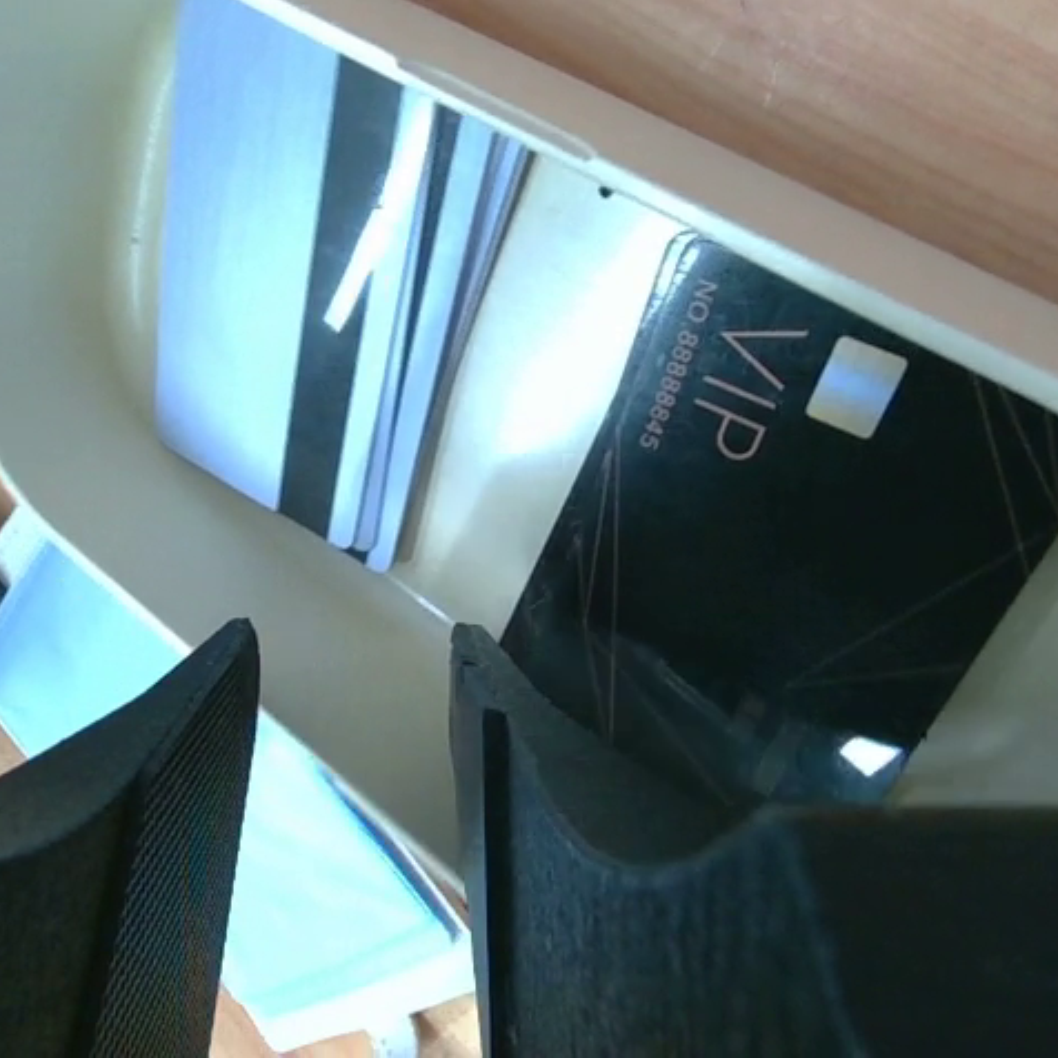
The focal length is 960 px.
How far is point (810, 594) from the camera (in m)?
0.127
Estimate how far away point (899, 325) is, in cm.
8.5
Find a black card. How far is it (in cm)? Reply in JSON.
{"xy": [823, 496], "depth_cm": 12.3}
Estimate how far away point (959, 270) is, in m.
0.105
